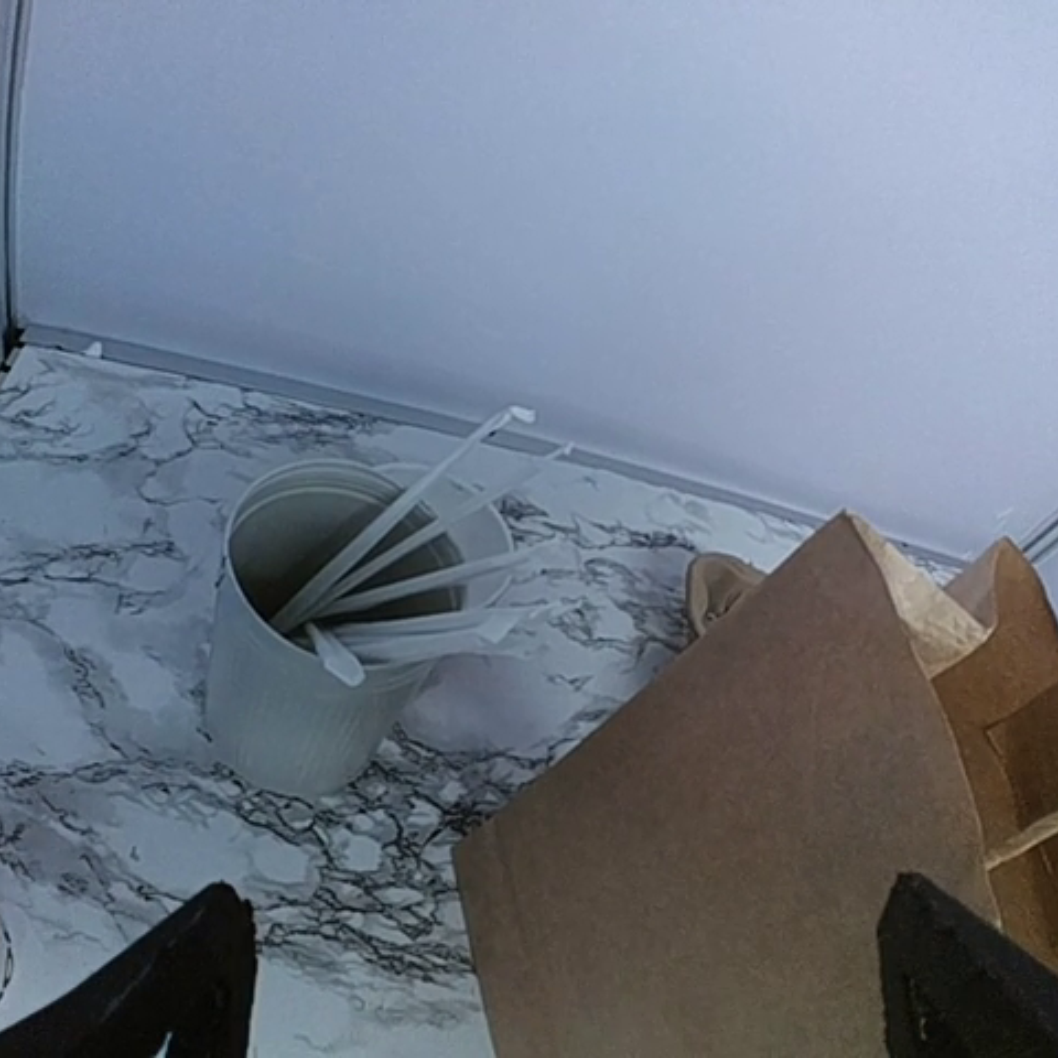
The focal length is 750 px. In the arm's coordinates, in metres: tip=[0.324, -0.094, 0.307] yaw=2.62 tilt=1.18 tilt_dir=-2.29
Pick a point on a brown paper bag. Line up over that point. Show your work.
Brown paper bag: at (673, 898)
Where the gripper would land: (299, 1015)
Offset right in the picture: about 0.088 m
Offset up in the picture: about 0.036 m
Picture right, in the arm's axes = (cos(yaw), sin(yaw)) = (cos(2.62), sin(2.62)) = (-0.867, 0.498)
Picture up, in the arm's axes = (-sin(yaw), cos(yaw)) = (-0.498, -0.867)
Move = offset right * picture right + offset up * picture up = 0.088 * (-0.867, 0.498) + 0.036 * (-0.498, -0.867) = (-0.094, 0.013) m
New position = tip + move = (0.324, -0.094) + (-0.094, 0.013) = (0.230, -0.081) m
Length of the move = sqrt((-0.094)^2 + 0.013^2) = 0.095 m
Lined up before the move (within 0.02 m)? 0.095 >= 0.02, so no
